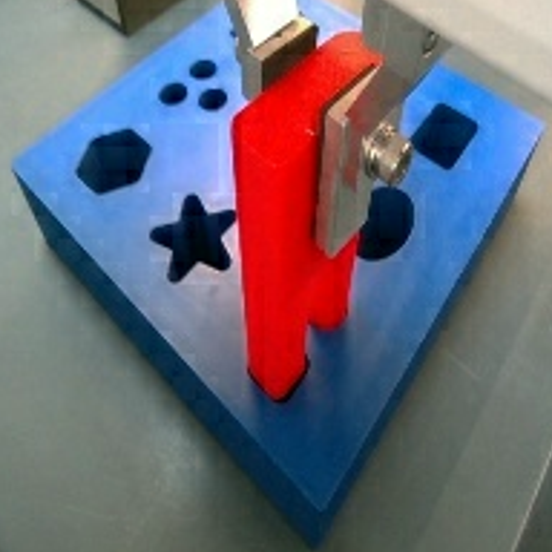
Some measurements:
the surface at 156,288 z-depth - 0.218 metres
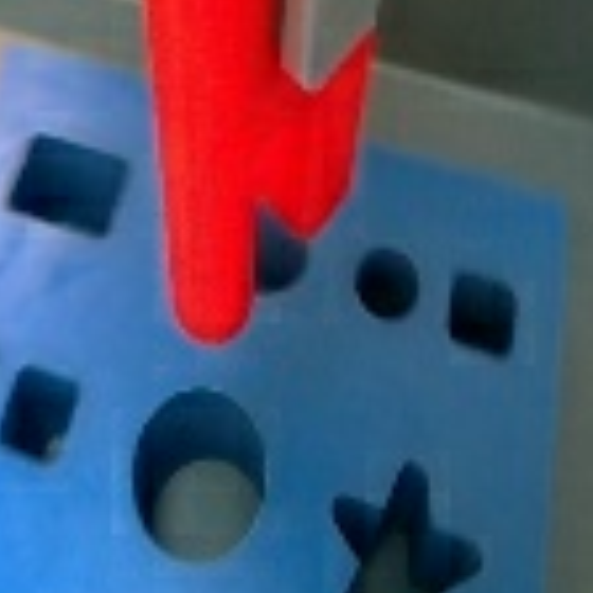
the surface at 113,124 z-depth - 0.316 metres
